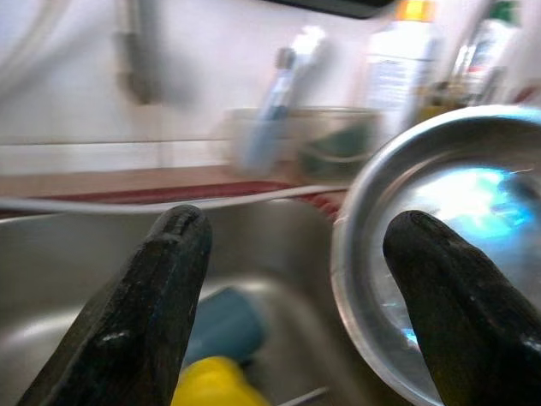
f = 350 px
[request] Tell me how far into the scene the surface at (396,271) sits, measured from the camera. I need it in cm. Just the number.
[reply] 9.9
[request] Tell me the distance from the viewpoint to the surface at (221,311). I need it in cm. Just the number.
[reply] 34.5
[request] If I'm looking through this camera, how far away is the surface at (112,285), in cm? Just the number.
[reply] 6.5
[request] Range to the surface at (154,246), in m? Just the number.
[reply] 0.074
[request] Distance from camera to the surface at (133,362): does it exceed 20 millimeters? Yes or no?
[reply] yes
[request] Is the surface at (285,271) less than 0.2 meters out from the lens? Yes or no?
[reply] no
